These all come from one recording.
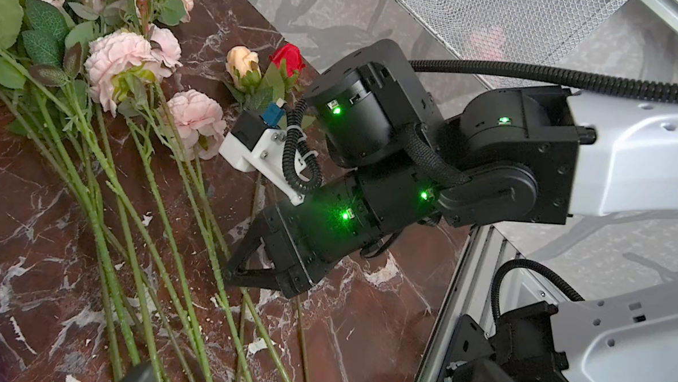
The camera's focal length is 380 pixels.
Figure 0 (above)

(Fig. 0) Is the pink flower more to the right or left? left
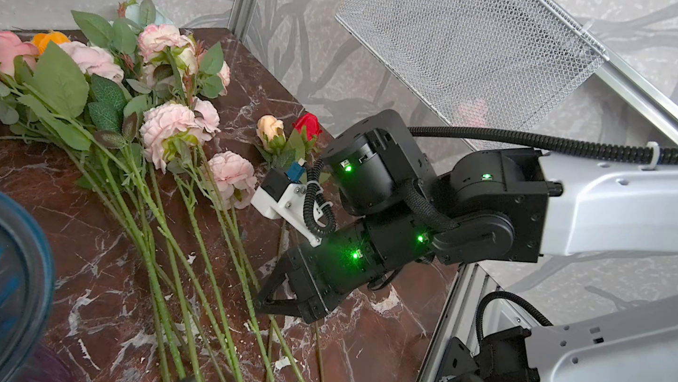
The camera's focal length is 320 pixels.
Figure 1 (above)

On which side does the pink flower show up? left
